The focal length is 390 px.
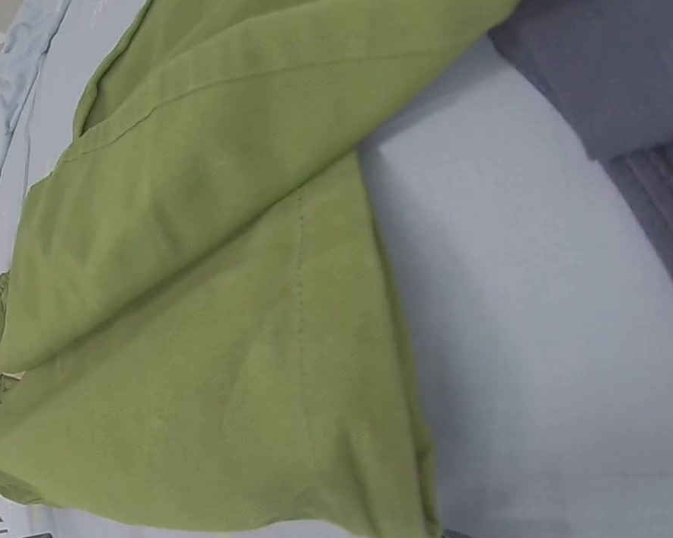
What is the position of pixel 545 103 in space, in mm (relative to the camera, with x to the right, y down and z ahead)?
(50, -39, 89)

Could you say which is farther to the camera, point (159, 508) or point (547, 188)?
point (159, 508)

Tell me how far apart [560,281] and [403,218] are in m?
0.042

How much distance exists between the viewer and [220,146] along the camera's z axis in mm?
115

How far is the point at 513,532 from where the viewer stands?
0.252ft

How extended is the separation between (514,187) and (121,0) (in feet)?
1.231

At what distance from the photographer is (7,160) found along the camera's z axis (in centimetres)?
73.8

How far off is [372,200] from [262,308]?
4.4cm

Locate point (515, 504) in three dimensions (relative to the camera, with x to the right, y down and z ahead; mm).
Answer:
(43, 50, 78)

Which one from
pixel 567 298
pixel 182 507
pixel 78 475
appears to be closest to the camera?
pixel 567 298

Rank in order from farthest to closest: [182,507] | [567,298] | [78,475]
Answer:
[78,475]
[182,507]
[567,298]

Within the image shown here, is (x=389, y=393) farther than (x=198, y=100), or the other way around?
(x=198, y=100)

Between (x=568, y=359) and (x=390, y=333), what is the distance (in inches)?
1.53

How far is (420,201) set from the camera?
106 millimetres

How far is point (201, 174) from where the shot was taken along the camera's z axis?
0.119 m

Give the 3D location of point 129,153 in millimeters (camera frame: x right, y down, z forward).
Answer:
(-76, -48, 138)

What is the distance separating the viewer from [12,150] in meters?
0.666

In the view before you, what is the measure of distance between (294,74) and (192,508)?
0.133 meters

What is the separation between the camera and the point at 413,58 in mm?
99

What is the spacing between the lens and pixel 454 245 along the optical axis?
9.9cm

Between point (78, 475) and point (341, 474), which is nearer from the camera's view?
point (341, 474)

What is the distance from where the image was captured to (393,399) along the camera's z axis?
85 mm

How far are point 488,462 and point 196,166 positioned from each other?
0.376 ft
